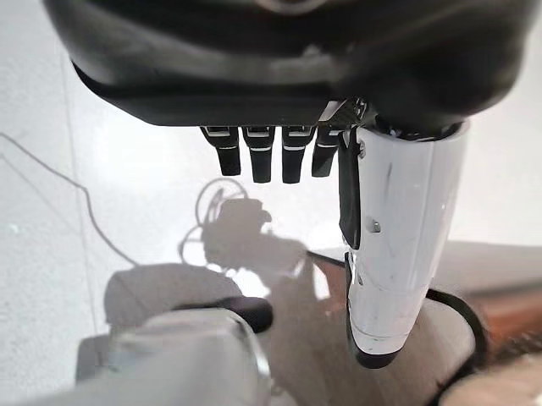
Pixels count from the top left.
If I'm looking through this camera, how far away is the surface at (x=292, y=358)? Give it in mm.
495
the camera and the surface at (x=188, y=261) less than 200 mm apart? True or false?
False
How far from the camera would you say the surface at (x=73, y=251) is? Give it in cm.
47.6
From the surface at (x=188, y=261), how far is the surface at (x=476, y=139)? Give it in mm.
731
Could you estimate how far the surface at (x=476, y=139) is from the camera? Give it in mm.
683
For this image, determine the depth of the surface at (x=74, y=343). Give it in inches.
17.5
